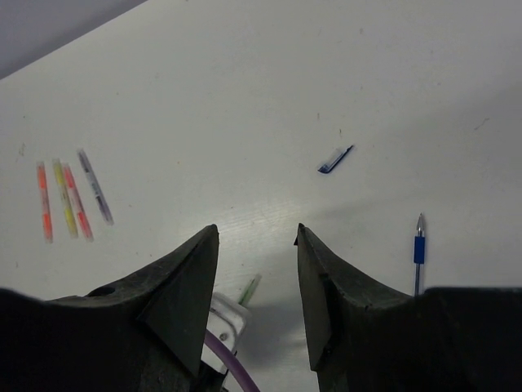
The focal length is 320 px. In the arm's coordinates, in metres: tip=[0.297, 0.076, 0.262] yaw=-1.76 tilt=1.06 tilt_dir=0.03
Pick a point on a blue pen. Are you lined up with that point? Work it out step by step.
Blue pen: pixel (419, 247)
Spot straight below the gripper: (344, 238)
Offset right in the picture: about 0.080 m
Offset up in the picture: about -0.010 m
Picture right, in the arm's axes = (cos(yaw), sin(yaw)) = (cos(-1.76), sin(-1.76)) = (-0.188, -0.982)
Picture up, in the arm's axes = (-sin(yaw), cos(yaw)) = (0.982, -0.188)
Move = offset right * picture right + offset up * picture up = 0.080 * (-0.188, -0.982) + (-0.010) * (0.982, -0.188) = (-0.025, -0.077) m
New position = tip + move = (0.297, 0.076) + (-0.025, -0.077) = (0.272, -0.001) m
Length of the move = sqrt((-0.025)^2 + (-0.077)^2) = 0.081 m
Lined up (within 0.02 m)? 0.081 >= 0.02, so no
